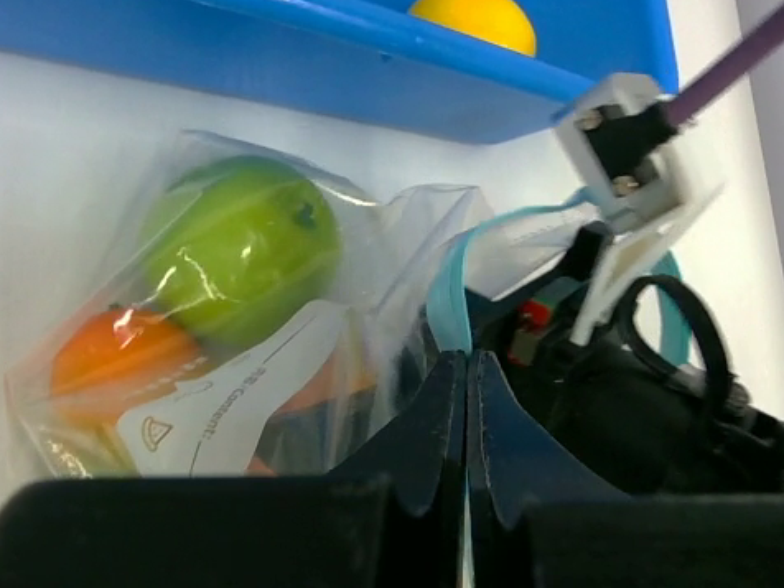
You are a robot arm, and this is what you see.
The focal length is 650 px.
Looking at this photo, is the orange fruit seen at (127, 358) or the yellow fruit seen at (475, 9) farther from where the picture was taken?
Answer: yellow fruit
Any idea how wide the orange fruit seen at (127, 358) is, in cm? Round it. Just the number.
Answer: 5
